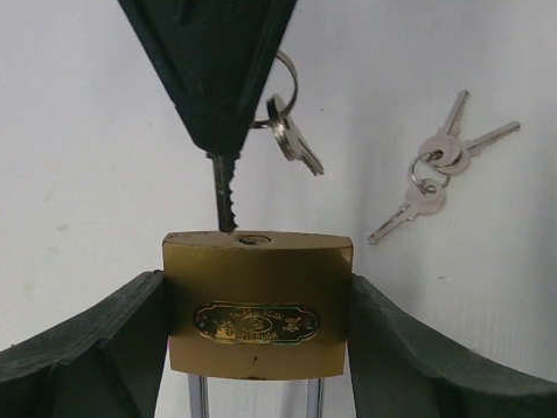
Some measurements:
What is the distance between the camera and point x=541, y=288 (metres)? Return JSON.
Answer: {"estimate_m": 0.196}
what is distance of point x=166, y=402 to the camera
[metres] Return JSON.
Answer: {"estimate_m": 0.245}
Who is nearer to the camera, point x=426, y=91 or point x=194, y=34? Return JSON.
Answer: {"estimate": "point x=194, y=34"}
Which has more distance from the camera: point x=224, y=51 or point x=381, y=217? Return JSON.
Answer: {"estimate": "point x=381, y=217"}
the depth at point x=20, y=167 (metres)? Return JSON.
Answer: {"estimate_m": 0.345}
